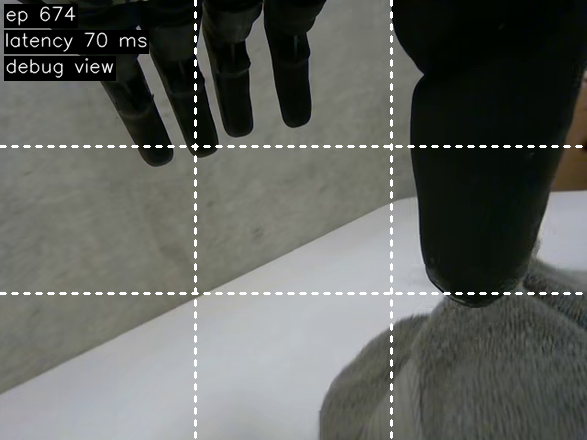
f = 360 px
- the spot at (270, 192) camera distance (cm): 81.1
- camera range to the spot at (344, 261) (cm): 72.6
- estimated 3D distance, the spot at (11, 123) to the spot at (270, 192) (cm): 47.2
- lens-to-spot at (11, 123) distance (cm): 56.6
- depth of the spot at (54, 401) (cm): 50.6
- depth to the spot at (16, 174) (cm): 57.3
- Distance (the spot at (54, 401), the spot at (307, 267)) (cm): 46.6
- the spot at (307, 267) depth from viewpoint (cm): 74.2
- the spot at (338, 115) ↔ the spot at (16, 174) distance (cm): 67.5
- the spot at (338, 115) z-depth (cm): 90.1
